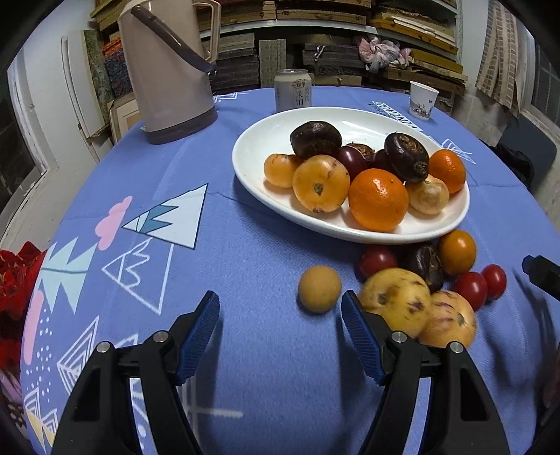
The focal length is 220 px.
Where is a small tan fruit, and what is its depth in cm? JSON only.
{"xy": [319, 288], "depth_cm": 12.1}
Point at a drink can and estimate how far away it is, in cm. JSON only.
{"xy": [293, 89], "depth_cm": 29.1}
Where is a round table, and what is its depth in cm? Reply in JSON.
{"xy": [244, 385], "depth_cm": 10.5}
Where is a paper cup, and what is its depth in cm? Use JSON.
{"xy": [422, 100], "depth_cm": 32.8}
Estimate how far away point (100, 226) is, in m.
0.202
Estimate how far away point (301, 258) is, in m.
0.159
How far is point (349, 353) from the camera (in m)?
0.114
